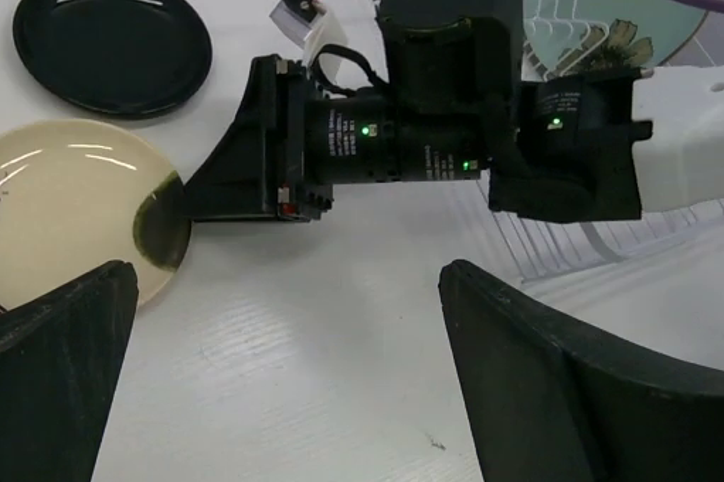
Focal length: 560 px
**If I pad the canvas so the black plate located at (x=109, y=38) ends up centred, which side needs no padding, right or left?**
Right

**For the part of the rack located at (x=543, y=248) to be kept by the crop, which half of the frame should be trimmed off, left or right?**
Left

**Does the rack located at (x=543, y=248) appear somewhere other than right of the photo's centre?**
No

